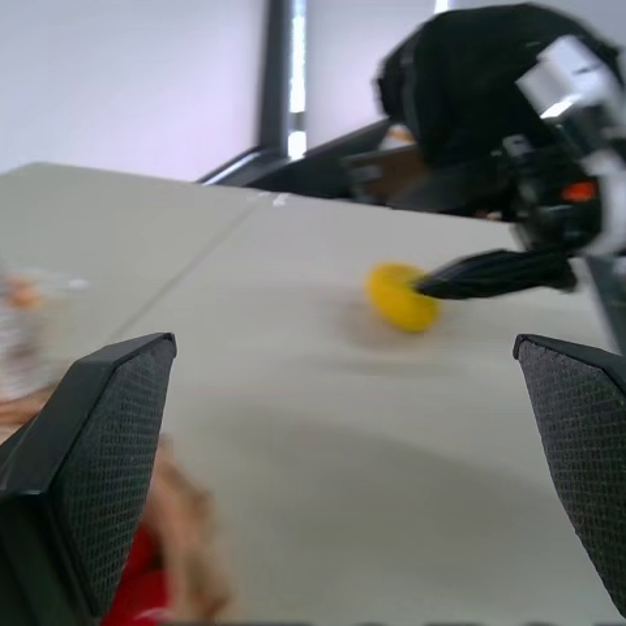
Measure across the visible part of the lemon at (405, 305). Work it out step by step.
True size ≈ 6.4 cm
Edge pixels: (386, 263), (417, 333)
Apparent size = √((417 - 386)² + (333 - 263)²) = 77 px
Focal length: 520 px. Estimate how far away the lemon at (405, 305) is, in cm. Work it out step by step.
Depth = focal length · true size / apparent size = 520 · 6.4 / 77 = 43.2 cm
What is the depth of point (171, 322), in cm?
42.2
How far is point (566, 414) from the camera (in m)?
0.09
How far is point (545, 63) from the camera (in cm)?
26.4
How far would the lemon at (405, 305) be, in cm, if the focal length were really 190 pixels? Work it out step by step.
Depth = focal length · true size / apparent size = 190 · 6.4 / 77 = 15.8 cm
